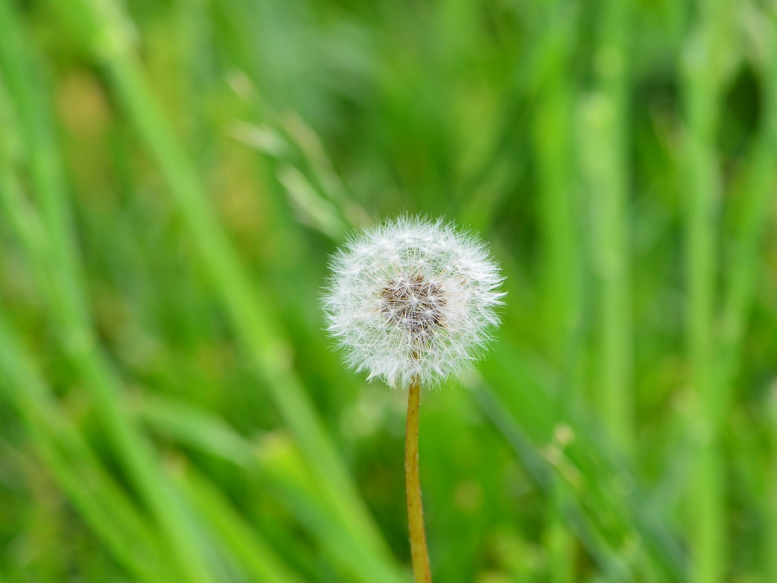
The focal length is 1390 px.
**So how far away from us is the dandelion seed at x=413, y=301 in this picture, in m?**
0.308 m.

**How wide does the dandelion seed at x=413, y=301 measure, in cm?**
4.0 cm.

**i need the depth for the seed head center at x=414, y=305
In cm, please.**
30.9 cm.

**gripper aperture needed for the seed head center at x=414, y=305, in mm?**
15 mm.

